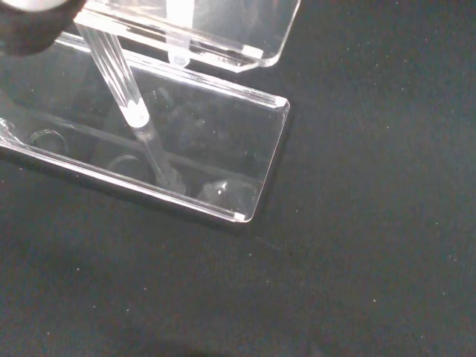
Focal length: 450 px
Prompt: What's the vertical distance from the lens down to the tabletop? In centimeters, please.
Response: ~29.7 cm

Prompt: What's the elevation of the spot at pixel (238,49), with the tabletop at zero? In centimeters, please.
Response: ~17.6 cm

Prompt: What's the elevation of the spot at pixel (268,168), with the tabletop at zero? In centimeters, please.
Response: ~0.0 cm

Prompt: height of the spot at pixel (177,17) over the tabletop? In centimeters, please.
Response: ~17.6 cm

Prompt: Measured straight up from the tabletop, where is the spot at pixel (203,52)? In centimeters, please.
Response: ~17.2 cm

